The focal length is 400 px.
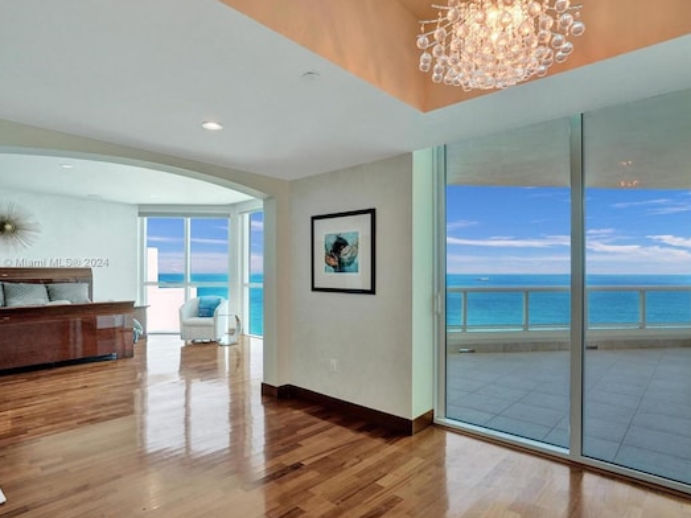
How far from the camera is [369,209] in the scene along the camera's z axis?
363 cm

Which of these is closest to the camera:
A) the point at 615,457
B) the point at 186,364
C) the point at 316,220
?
the point at 615,457

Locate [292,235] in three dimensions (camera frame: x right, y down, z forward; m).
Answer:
(-0.56, -0.25, 4.34)

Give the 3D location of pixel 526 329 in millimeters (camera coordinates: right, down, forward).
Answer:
(1460, 569, 3164)

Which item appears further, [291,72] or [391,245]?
[391,245]

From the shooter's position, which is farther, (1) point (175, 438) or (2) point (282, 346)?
(2) point (282, 346)

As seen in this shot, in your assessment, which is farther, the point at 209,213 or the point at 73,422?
the point at 209,213

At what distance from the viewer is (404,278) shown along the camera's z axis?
11.0 ft

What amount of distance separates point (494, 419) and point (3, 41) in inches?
148

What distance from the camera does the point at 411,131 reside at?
2.81 m

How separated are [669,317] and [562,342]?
664 millimetres

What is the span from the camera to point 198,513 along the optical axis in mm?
2219

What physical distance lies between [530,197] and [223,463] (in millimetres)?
2943

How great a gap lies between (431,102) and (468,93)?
26 centimetres

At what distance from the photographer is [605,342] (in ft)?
8.86

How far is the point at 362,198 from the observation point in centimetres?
370

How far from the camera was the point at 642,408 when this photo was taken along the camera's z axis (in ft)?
8.50

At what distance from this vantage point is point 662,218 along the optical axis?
2.48 metres

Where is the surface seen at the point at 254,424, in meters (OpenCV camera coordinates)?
(-0.77, 1.42, 3.45)

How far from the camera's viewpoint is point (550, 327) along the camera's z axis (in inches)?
115

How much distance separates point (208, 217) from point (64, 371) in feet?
12.5

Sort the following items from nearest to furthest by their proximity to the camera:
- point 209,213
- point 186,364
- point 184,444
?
1. point 184,444
2. point 186,364
3. point 209,213

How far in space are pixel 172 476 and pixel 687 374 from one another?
11.1ft
